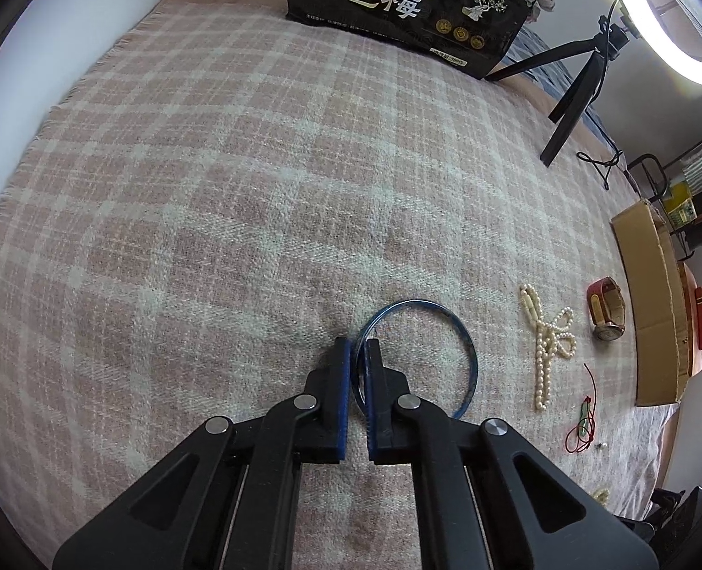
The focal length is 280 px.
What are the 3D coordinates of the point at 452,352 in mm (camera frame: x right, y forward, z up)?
(52, 138, -36)

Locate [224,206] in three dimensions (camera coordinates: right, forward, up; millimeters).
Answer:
(-61, 124, 38)

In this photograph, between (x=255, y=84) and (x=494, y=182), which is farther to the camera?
(x=494, y=182)

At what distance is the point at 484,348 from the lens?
144mm

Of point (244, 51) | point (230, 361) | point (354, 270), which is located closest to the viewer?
point (230, 361)

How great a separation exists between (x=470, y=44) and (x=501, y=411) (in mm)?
332

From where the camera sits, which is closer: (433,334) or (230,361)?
(230,361)

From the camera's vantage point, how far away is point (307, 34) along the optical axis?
0.599 ft

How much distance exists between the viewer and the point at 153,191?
0.114m

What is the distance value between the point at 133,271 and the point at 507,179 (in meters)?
0.255

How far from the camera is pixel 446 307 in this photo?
0.143m

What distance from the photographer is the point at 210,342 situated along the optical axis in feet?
0.356

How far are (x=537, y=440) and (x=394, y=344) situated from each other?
131mm

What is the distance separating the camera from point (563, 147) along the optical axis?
0.255 m

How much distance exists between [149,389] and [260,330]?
0.060 m

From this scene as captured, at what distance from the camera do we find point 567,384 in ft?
0.514

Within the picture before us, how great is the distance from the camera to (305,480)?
10.4 centimetres
